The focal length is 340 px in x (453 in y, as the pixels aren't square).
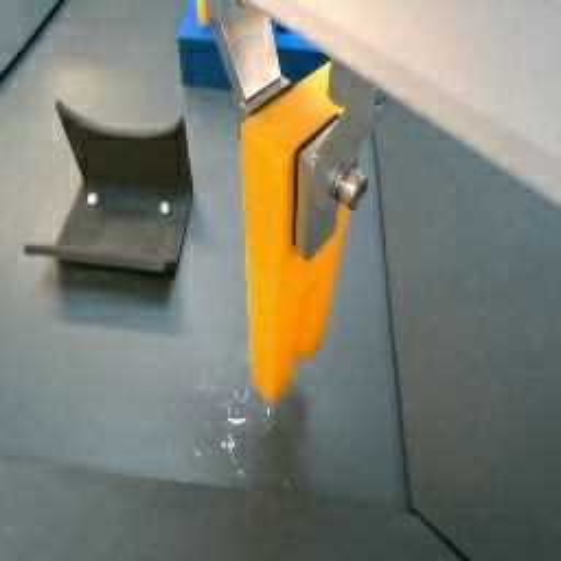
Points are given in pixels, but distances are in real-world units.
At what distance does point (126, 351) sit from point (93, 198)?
0.454ft

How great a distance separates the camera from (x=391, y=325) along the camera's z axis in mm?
317

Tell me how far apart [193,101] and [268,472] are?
36.3 centimetres

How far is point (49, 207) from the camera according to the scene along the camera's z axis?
14.03 inches

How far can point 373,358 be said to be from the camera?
301mm

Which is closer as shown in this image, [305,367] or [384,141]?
[305,367]

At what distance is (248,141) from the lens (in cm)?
12.8

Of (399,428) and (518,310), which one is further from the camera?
(399,428)

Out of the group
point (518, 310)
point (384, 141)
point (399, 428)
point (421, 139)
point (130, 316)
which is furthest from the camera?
point (384, 141)

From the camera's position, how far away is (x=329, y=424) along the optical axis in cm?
27.3

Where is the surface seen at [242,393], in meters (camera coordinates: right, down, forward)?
(-0.026, 0.069, 0.280)

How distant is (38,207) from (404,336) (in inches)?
14.89

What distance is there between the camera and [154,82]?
18.43 inches

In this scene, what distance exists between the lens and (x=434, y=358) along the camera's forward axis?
268 mm

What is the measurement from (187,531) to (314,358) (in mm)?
143

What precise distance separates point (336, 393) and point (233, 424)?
87 mm

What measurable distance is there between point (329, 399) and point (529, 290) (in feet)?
0.507

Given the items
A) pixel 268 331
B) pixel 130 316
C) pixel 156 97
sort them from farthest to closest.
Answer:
pixel 156 97 > pixel 130 316 > pixel 268 331

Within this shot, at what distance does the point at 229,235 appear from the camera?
0.354 metres

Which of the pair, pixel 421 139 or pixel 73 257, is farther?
pixel 421 139

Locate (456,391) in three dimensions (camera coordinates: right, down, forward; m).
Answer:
(0.133, 0.060, 0.246)

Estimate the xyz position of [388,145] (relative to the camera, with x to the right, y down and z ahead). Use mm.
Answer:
(136, -120, 405)

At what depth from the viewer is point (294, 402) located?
279 millimetres
